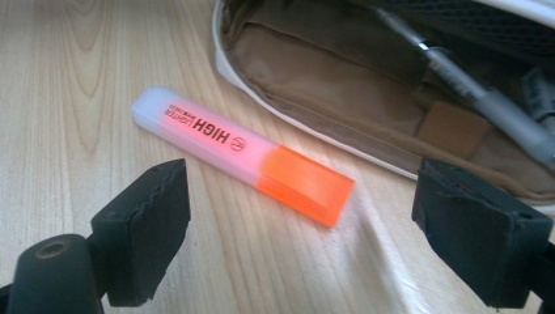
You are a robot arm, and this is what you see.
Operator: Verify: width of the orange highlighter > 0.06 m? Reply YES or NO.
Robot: NO
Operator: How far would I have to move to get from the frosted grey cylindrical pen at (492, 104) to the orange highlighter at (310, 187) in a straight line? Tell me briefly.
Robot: Somewhere around 0.098 m.
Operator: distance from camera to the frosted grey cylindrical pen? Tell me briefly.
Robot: 0.137 m, roughly.
